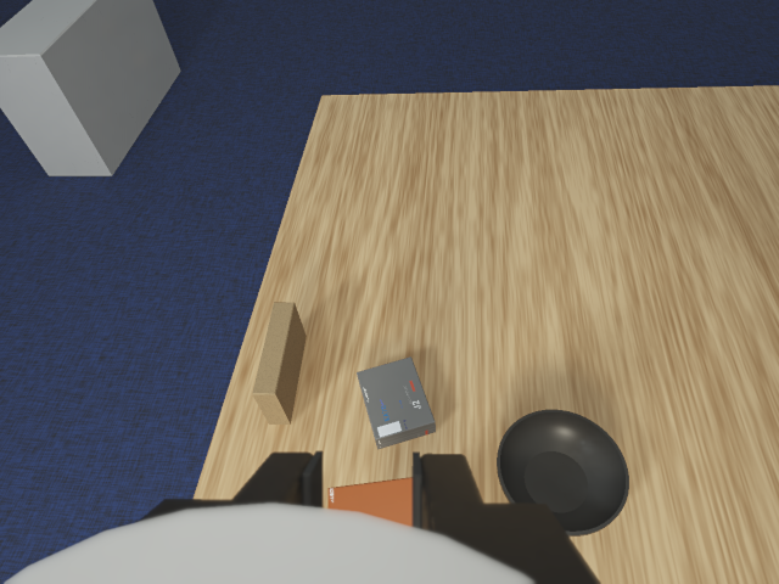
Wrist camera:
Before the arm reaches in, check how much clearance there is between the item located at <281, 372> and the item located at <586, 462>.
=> 17.5 cm
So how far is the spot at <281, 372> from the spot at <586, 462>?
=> 25.1 cm
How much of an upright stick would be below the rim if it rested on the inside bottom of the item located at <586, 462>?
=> 2.7 cm
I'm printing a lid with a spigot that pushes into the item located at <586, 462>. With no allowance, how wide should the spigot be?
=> 8.9 cm
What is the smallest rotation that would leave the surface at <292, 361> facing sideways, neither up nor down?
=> 0°
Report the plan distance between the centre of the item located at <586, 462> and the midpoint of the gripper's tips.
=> 14.9 cm
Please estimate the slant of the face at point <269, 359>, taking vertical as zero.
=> 90°
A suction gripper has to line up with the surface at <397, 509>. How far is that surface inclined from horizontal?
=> 0°
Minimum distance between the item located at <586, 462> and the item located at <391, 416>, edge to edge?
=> 5.4 cm
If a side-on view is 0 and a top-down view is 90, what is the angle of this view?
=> 50°
